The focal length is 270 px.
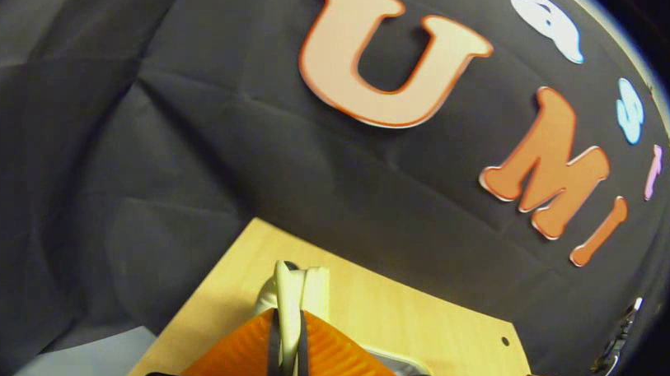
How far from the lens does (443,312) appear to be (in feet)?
2.366

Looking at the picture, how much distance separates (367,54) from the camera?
43.4 centimetres

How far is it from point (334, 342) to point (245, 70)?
550 mm

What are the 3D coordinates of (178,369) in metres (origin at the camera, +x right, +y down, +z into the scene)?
(-0.208, 0.292, 0.238)

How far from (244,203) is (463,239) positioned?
54.7 cm

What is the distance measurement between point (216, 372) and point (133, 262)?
0.787 metres

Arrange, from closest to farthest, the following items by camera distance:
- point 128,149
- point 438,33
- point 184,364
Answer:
point 184,364 → point 438,33 → point 128,149

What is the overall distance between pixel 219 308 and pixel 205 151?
0.406 m

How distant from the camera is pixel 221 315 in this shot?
1.237ft

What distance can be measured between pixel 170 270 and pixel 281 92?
25.58 inches

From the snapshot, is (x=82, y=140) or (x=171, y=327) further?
(x=82, y=140)

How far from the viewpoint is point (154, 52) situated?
1.518 ft

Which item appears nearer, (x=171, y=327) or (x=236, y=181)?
(x=171, y=327)

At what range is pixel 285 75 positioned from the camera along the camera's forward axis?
1.551 ft

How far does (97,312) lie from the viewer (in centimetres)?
51.5

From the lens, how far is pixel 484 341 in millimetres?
640

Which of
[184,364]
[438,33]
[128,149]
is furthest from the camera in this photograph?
[128,149]

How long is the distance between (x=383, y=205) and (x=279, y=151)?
25.7 cm

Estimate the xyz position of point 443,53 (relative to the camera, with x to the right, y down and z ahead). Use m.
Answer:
(0.215, -0.287, 0.406)

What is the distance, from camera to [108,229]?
536mm

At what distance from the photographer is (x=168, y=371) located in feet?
0.733

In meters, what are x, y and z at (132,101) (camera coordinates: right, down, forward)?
(-0.486, -0.262, 0.480)

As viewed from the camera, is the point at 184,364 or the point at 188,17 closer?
the point at 184,364
